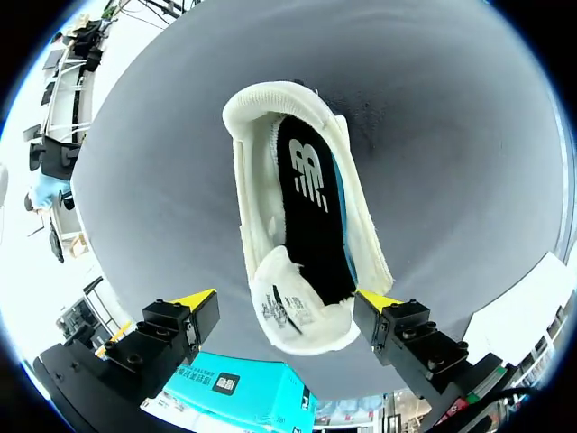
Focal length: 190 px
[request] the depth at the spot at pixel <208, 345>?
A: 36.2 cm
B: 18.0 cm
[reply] A
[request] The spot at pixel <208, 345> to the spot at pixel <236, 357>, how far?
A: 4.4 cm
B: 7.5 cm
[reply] B
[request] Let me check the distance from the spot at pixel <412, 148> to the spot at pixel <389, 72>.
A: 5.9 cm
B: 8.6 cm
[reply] B
